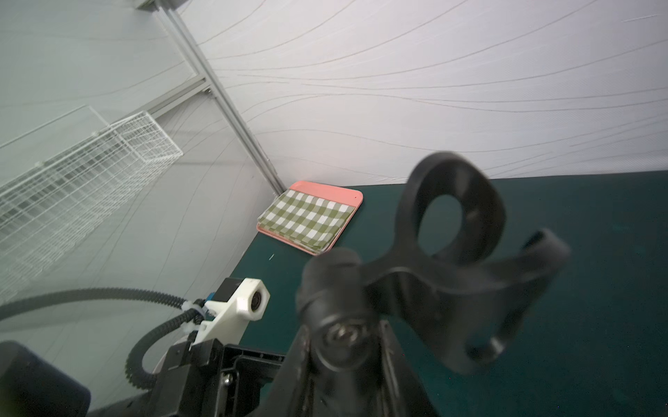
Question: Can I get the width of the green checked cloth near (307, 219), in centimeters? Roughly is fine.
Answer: 15 cm

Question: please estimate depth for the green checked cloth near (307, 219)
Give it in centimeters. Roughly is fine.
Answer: 68 cm

